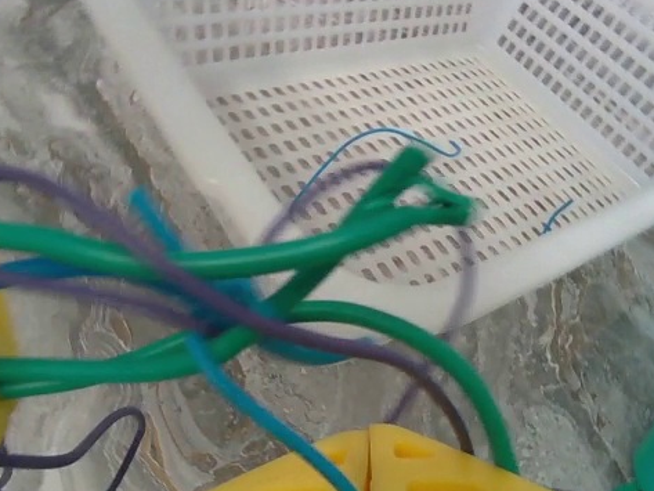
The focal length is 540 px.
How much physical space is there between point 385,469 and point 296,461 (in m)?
0.01

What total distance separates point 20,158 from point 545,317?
0.28 meters

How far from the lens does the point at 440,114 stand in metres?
0.36

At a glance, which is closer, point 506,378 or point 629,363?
point 506,378

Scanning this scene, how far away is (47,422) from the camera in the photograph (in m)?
0.20

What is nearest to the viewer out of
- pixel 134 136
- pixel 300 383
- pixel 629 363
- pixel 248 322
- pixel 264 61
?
pixel 248 322

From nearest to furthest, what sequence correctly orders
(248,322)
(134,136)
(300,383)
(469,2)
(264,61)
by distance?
(248,322) < (300,383) < (134,136) < (264,61) < (469,2)

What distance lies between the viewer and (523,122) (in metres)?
0.38

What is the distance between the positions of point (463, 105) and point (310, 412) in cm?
25.4

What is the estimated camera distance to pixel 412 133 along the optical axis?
34.2 cm

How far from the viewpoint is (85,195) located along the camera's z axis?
261 mm

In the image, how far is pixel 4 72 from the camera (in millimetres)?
307

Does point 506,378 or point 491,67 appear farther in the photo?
point 491,67

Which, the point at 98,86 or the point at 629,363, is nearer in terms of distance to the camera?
the point at 629,363

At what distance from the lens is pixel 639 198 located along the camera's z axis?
0.588 ft

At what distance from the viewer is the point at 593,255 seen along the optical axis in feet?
0.52

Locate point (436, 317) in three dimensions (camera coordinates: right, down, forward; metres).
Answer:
(0.026, 0.017, 0.129)

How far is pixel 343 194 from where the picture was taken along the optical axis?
0.29 meters

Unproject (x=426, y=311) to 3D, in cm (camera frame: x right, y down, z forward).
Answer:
(2.4, 1.6, 13.0)

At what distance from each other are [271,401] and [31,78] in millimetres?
229

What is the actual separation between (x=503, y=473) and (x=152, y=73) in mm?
146

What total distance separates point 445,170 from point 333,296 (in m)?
0.22

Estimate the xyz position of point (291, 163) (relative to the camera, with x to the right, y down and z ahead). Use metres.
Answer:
(-0.019, -0.045, 0.299)
